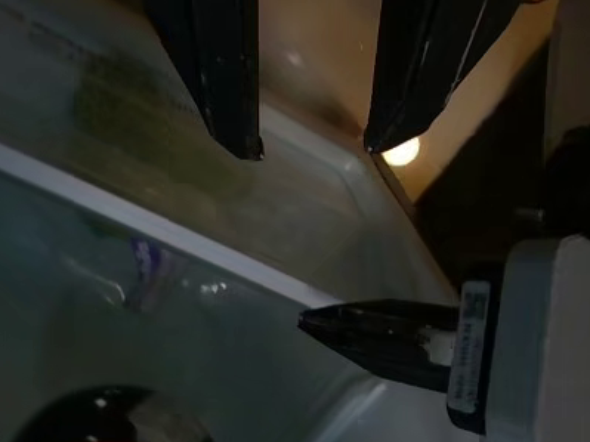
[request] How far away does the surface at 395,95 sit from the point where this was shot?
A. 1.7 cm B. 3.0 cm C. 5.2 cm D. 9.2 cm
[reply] D.
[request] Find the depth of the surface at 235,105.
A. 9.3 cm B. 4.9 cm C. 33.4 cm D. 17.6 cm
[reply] A.
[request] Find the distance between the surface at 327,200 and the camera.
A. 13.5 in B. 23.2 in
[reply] B.
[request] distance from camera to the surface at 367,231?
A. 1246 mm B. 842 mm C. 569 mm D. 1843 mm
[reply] C.
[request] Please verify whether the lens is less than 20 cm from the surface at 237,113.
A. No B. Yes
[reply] B.
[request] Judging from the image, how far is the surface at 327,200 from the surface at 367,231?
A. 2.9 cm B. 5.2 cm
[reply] B.
